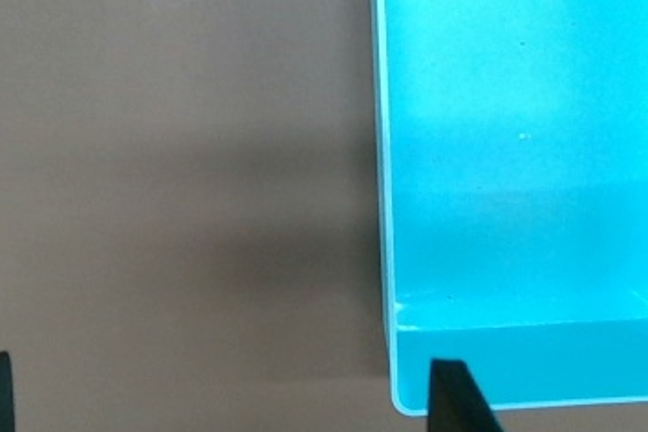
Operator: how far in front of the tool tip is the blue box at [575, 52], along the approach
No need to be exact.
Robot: Approx. 36 centimeters.
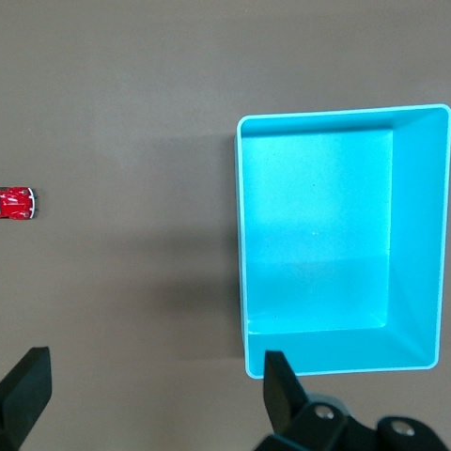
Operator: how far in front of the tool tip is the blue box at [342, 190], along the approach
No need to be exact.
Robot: Approx. 36 centimeters.
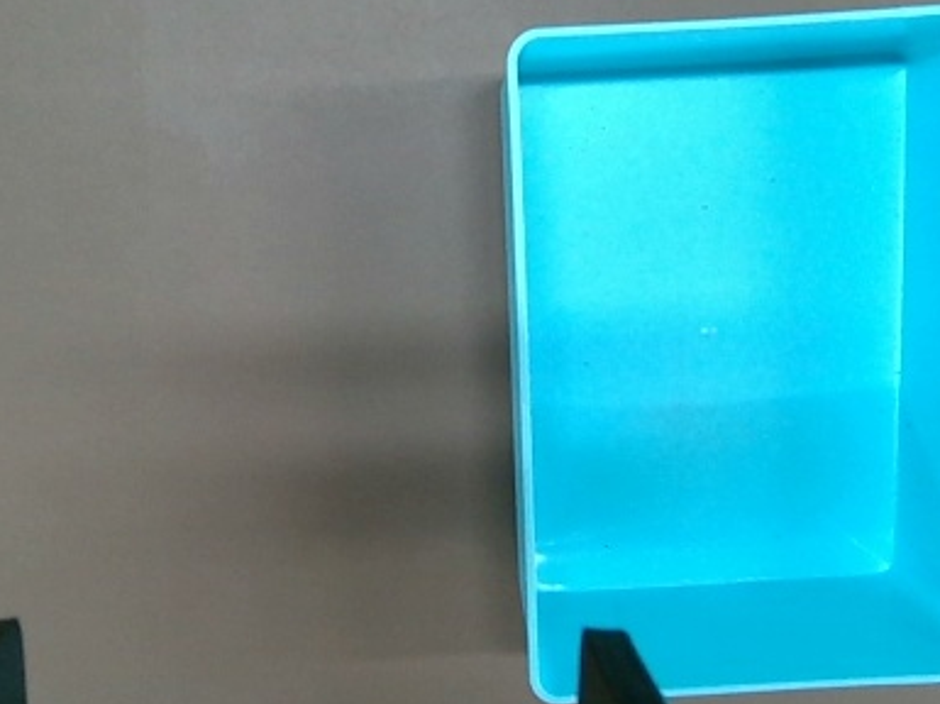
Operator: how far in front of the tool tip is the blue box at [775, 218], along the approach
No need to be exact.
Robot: Approx. 36 centimeters.
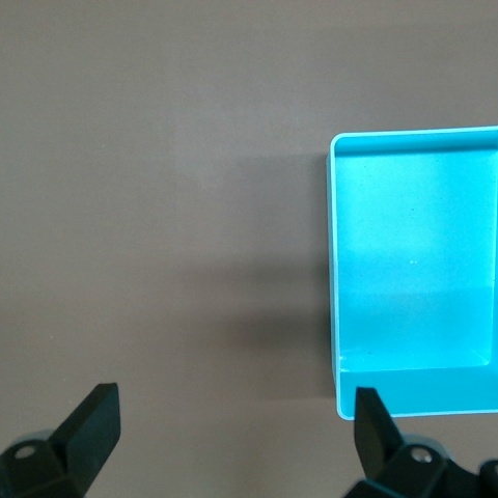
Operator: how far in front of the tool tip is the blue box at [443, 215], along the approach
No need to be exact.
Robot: Approx. 36 centimeters.
